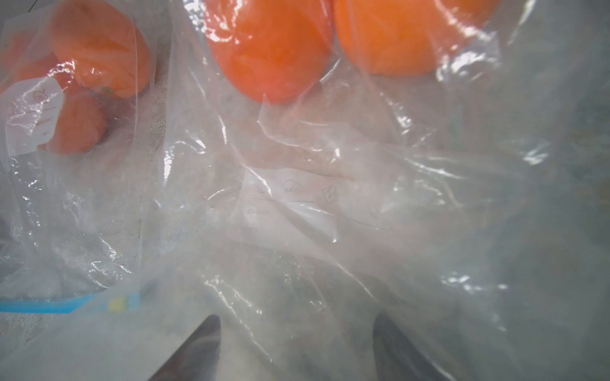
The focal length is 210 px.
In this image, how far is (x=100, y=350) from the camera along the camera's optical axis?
16.5 centimetres

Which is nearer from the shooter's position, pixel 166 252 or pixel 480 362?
pixel 480 362

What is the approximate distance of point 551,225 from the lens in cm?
8.3

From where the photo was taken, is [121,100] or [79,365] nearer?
[79,365]

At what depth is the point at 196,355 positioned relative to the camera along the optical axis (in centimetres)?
7.1

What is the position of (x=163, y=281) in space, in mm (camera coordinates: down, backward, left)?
(60, -162, 102)

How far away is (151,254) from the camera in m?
0.174

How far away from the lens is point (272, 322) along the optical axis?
12.4 centimetres

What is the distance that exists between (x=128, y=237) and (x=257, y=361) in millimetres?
155

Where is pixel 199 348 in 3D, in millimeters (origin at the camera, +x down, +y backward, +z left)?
(48, -73, 34)

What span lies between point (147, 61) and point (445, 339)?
32.3 centimetres

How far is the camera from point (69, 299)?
0.634 ft

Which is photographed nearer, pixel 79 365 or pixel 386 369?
pixel 386 369

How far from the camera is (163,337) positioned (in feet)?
0.487

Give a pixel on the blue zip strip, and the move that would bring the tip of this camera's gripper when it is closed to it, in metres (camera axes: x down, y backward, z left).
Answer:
[66, 305], offset (0.041, -0.097, 0.211)

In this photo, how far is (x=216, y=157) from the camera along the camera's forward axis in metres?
0.175

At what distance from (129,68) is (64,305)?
214 mm

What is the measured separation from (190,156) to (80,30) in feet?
0.459
